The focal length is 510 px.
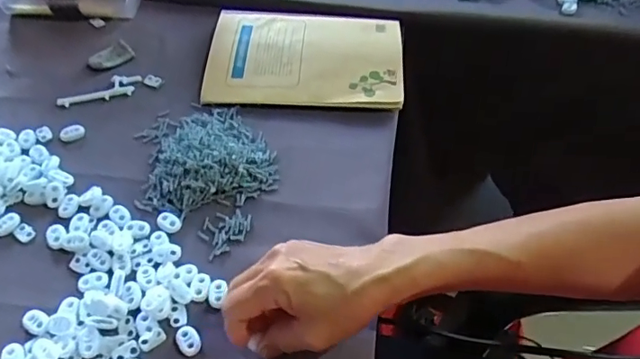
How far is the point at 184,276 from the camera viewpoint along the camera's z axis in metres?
0.413

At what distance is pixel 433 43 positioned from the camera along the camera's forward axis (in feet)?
2.055

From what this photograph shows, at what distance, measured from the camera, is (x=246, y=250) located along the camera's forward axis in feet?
1.425

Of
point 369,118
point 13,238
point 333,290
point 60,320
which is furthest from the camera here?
point 369,118

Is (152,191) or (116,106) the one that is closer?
(152,191)

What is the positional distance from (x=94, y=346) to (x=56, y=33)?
16.23 inches

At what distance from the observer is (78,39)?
2.012 feet

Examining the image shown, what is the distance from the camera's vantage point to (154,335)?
38.6 cm

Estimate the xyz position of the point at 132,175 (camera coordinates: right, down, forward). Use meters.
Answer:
(-0.176, -0.004, 0.487)

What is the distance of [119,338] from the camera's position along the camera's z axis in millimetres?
387

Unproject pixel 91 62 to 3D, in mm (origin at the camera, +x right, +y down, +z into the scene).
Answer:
(-254, -130, 576)

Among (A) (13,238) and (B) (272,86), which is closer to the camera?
(A) (13,238)

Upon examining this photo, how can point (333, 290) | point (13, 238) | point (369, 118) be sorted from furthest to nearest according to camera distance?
1. point (369, 118)
2. point (13, 238)
3. point (333, 290)

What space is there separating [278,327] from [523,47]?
45.9cm

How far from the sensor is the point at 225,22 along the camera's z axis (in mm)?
600

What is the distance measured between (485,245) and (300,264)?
12.7cm

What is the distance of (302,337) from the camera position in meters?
0.340

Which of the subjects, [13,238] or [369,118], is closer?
[13,238]

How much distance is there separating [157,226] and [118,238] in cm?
3.2

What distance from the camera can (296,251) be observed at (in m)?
0.347

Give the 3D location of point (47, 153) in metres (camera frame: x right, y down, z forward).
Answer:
(-0.262, -0.025, 0.500)

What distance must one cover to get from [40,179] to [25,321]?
135 millimetres

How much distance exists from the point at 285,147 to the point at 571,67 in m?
0.380
